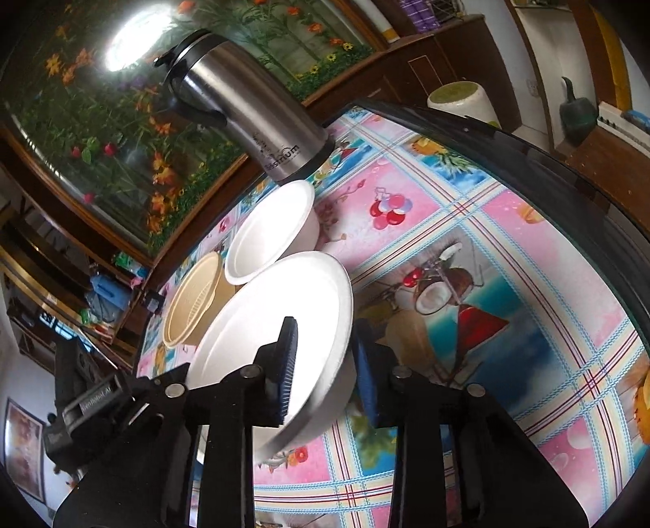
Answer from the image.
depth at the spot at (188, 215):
47.2 inches
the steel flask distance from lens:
11.8 inches
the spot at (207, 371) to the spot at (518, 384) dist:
8.1 inches
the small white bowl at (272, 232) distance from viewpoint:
11.9 inches
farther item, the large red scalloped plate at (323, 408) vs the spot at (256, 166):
Large red scalloped plate not found
